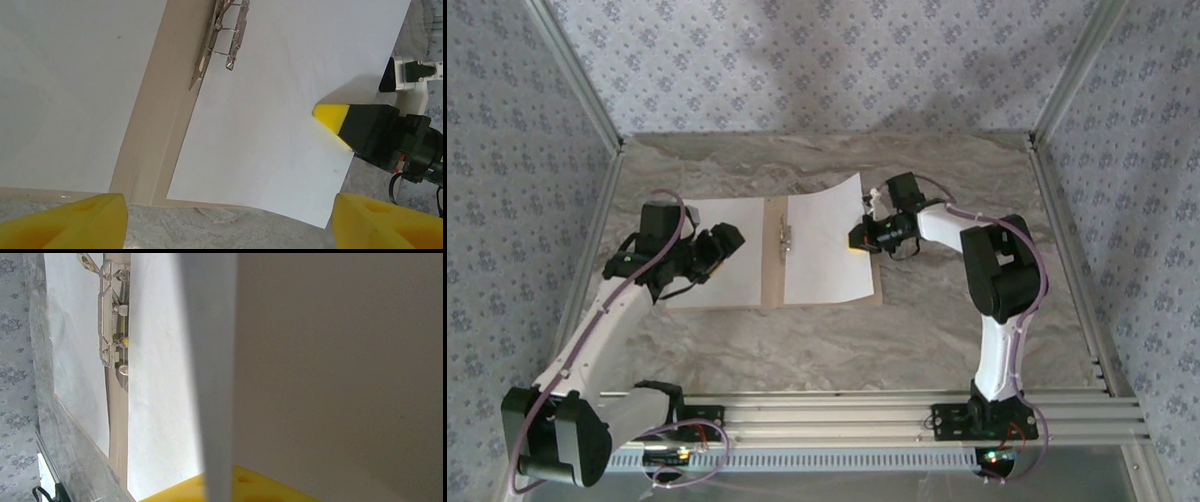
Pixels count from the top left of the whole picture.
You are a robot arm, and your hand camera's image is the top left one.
In the comparison of the open folder seen at 157,135 and the clip seen at 225,41, the gripper's nearest is the open folder.
